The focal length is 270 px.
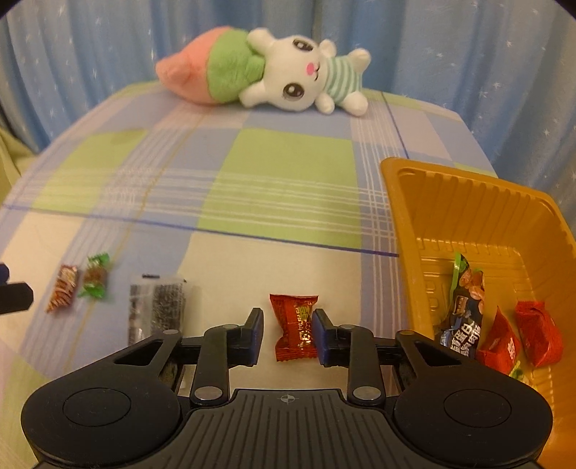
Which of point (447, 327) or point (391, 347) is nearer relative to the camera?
point (391, 347)

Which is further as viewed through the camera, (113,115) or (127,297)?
(113,115)

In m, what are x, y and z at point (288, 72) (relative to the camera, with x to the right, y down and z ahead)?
(0.001, -0.226, 0.332)

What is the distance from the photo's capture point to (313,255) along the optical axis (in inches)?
8.75

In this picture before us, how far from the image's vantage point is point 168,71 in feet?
1.02

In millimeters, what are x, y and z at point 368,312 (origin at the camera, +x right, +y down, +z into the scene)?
(60, 57, 191)

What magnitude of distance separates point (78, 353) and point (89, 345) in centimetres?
1.3

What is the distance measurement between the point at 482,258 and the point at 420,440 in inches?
9.57

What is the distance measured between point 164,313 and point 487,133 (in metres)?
0.82

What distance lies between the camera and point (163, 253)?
220 millimetres

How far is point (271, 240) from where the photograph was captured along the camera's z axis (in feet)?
0.76

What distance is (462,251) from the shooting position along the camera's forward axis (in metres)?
0.22

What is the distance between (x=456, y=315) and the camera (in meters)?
0.16

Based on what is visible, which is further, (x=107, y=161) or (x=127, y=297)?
(x=107, y=161)

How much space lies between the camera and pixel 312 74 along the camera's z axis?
0.34m

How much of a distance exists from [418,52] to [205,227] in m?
0.56

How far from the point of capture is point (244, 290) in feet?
0.66
